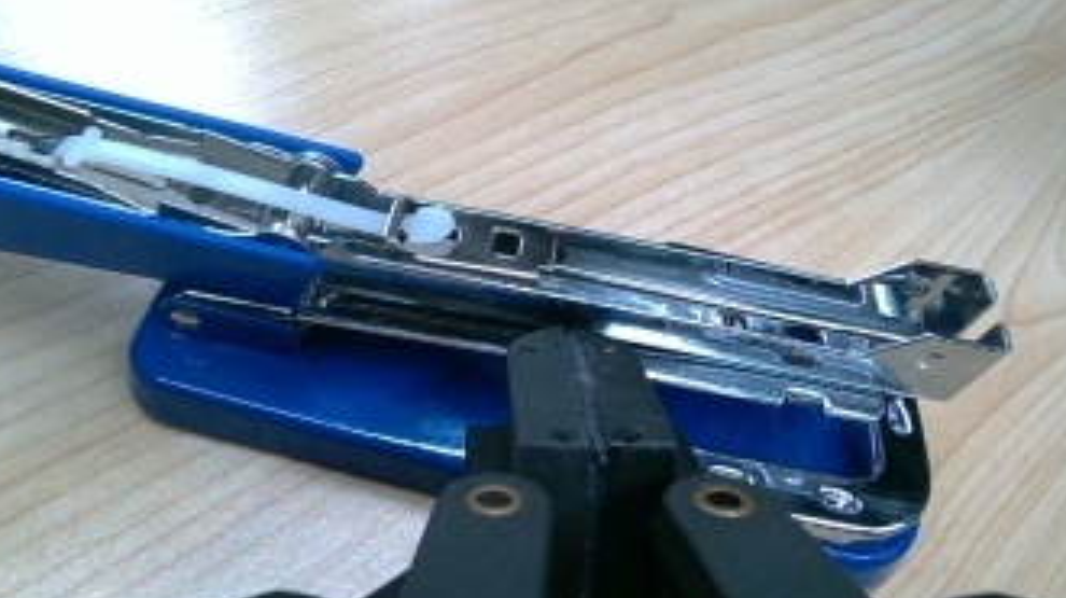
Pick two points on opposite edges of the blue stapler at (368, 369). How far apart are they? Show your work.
True size ≈ 4.4 cm
Edges: (347, 470), (406, 198)
Size in the image = √((406 − 347)² + (470 − 198)²) = 278 px
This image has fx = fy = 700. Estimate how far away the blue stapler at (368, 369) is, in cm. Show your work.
Distance from the camera = focal length × true size ÷ size in the image = 700 × 4.4 ÷ 278 = 11.1 cm
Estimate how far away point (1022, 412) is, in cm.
14.7
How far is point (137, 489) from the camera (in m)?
0.109
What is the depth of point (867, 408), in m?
0.113
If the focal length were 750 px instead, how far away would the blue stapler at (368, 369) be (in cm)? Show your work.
Distance from the camera = focal length × true size ÷ size in the image = 750 × 4.4 ÷ 278 = 11.9 cm
